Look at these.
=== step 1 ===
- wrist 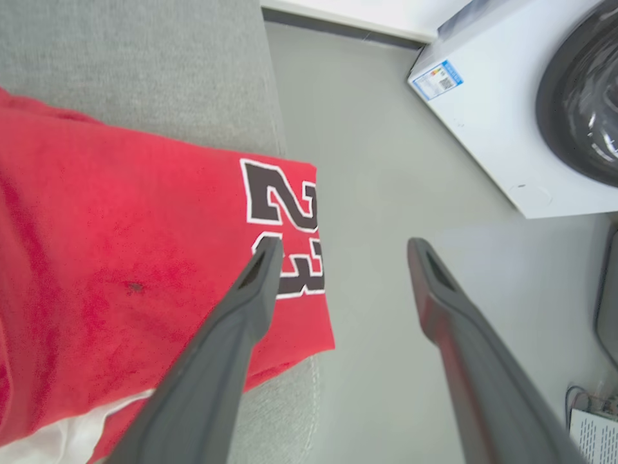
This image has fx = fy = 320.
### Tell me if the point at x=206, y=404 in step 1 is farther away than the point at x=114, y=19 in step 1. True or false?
False

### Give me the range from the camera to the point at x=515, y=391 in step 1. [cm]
5.8 centimeters

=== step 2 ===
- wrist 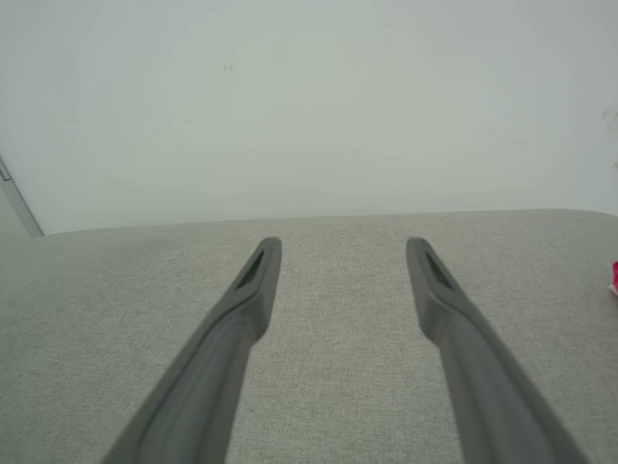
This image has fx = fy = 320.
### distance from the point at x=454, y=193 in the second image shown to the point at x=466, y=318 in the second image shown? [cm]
63.0 centimeters

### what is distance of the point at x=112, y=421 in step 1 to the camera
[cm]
17.9 centimeters

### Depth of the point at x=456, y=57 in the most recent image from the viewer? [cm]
52.8 centimeters

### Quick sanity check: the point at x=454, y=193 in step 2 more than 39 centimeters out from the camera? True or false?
True

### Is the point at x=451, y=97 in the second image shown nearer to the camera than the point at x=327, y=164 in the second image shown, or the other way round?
The point at x=451, y=97 in the second image shown

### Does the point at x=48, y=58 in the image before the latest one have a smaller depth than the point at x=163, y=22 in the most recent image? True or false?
True

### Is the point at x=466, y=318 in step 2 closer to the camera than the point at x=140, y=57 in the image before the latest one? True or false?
True

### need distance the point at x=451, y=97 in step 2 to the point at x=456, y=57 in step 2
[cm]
6.7 centimeters

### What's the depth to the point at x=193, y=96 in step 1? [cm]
20.6 centimeters

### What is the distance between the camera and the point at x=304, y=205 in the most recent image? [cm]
71.9 centimeters

